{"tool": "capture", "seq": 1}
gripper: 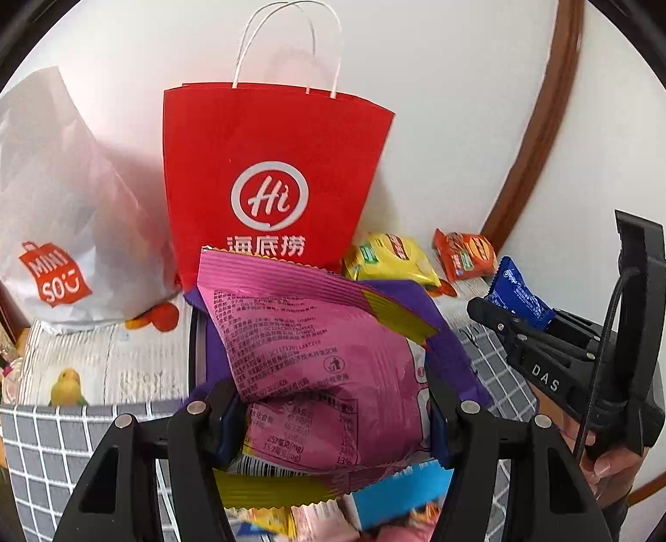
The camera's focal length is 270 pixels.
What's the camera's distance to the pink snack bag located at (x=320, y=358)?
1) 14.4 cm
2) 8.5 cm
2
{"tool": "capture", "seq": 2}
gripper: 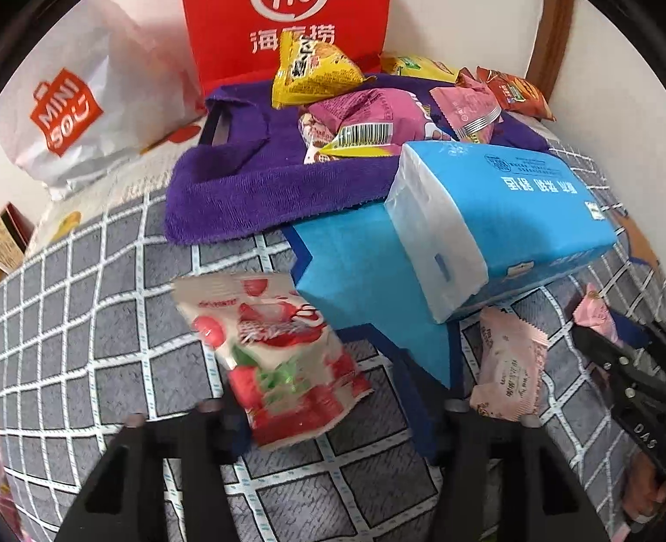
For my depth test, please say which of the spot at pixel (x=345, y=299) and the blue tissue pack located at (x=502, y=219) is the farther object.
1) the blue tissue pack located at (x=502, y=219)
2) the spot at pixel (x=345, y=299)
2
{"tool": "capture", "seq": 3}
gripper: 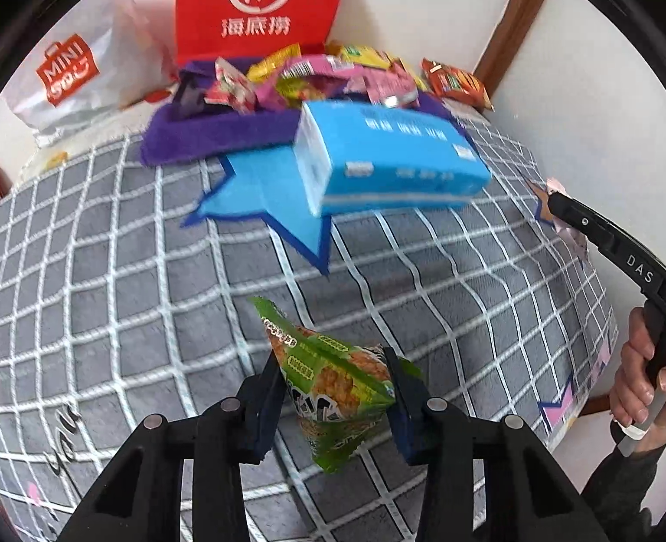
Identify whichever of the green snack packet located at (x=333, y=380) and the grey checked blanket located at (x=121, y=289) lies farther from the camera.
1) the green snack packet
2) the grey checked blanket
2
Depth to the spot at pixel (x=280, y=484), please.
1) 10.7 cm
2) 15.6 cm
1
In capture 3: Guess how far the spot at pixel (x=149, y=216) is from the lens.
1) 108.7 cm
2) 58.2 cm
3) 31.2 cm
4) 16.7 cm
4
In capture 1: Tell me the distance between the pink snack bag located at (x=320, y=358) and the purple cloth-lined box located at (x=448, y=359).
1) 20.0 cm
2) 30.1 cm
2
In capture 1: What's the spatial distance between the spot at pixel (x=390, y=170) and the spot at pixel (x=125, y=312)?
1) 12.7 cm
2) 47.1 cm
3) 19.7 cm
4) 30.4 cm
2
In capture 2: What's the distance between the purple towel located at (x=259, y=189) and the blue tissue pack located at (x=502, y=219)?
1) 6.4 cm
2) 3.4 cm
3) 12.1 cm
3
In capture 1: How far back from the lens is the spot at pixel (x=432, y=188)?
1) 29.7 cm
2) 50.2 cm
2
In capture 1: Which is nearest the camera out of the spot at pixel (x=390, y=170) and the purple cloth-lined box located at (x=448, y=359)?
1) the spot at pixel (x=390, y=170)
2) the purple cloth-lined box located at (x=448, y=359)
2
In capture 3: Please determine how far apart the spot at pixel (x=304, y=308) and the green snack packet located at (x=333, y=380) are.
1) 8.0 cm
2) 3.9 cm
1
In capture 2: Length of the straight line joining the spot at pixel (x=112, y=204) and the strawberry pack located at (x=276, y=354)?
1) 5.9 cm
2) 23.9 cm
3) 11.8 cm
2
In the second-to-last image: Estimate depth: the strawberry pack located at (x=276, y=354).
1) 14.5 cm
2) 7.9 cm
2
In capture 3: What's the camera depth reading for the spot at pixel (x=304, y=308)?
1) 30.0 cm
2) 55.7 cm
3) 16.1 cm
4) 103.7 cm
3
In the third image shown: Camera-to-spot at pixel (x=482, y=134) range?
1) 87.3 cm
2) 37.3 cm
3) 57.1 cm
2
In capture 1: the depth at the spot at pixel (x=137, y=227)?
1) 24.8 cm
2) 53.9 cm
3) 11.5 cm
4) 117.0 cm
1
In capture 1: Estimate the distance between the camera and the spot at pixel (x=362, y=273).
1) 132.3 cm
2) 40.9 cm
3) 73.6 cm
2
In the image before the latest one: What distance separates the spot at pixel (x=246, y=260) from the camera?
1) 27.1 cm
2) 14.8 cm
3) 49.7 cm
2
